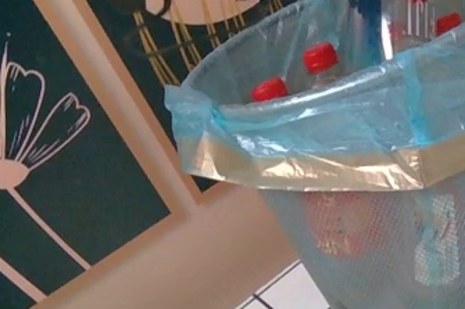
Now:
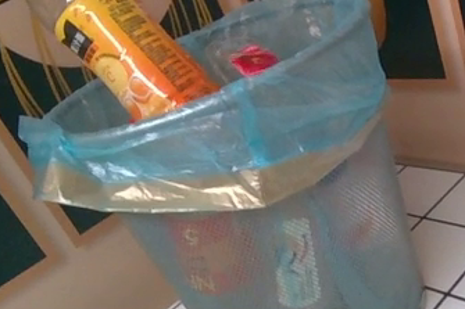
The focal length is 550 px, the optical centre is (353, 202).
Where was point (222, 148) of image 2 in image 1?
[383, 126]
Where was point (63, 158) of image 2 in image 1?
[214, 132]
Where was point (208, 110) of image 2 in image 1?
[373, 85]
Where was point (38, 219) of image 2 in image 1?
[164, 178]
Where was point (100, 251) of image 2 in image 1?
[220, 209]
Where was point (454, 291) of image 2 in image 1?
out of view
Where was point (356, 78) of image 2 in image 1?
out of view
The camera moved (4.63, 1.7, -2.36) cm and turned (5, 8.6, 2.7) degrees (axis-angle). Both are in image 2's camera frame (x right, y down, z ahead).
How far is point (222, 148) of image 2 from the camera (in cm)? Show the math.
Same point in image 1: (383, 126)
Lens distortion: small
Corrected for the turn = (383, 126) rotated by (-5, -8.6, -2.7) degrees = (298, 175)
Disparity in x = 298 - 222 = 76 px
Pixels from centre = 298 - 353 = -55 px
Depth = (focal length · move right - pixels from centre · move ahead) / disparity = (550 · 4.63 - (-55) · (-2.36)) / 76 = (2546.5 - 129.8) / 76 = 2416.7 / 76 = 31.8 cm
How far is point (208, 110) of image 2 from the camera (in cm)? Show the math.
Same point in image 1: (373, 85)
Lens distortion: small
Corrected for the turn = (373, 85) rotated by (-5, -8.6, -2.7) degrees = (286, 135)
Disparity in x = 286 - 208 = 78 px
Pixels from centre = 286 - 353 = -67 px
Depth = (focal length · move right - pixels from centre · move ahead) / disparity = (550 · 4.63 - (-67) · (-2.36)) / 78 = (2546.5 - 158.12) / 78 = 2388.38 / 78 = 30.6 cm
